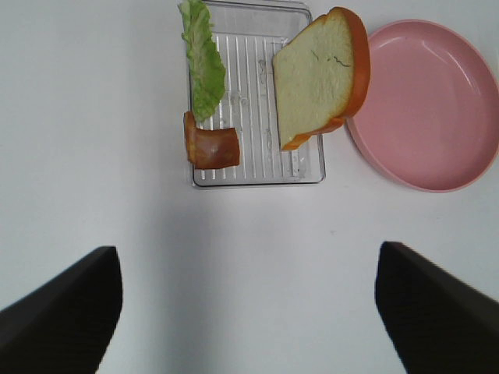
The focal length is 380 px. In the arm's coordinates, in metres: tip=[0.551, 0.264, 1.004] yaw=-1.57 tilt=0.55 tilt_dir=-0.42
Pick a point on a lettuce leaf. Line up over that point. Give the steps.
Lettuce leaf: pixel (207, 68)
Where the gripper would land: (174, 236)
Gap right in the image ≈ 0.025 m
Gap up in the image ≈ 0.170 m
Image right, in the arm's axes = (cos(yaw), sin(yaw)) = (cos(-1.57), sin(-1.57)) = (0.001, -1.000)
Image up, in the arm's axes = (-sin(yaw), cos(yaw)) = (1.000, 0.001)
Move = gap right × image right + gap up × image up = 0.025 × (0.001, -1.000) + 0.170 × (1.000, 0.001) = (0.170, -0.025) m
New position = tip + move = (0.551, 0.264) + (0.170, -0.025) = (0.721, 0.239) m
Length of the move = √(0.170² + (-0.025)²) = 0.172 m
Lined up before the move (within 0.02 m)? 0.172 ≥ 0.02, so no
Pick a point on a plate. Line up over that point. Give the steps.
Plate: pixel (425, 128)
Where the gripper would land: (174, 236)
Gap right in the image ≈ 0.298 m
Gap up in the image ≈ 0.133 m
Image right, in the arm's axes = (cos(yaw), sin(yaw)) = (cos(-1.57), sin(-1.57)) = (0.001, -1.000)
Image up, in the arm's axes = (-sin(yaw), cos(yaw)) = (1.000, 0.001)
Move = gap right × image right + gap up × image up = 0.298 × (0.001, -1.000) + 0.133 × (1.000, 0.001) = (0.133, -0.298) m
New position = tip + move = (0.551, 0.264) + (0.133, -0.298) = (0.684, -0.034) m
Length of the move = √(0.133² + (-0.298)²) = 0.326 m
Lined up before the move (within 0.02 m)? 0.326 ≥ 0.02, so no
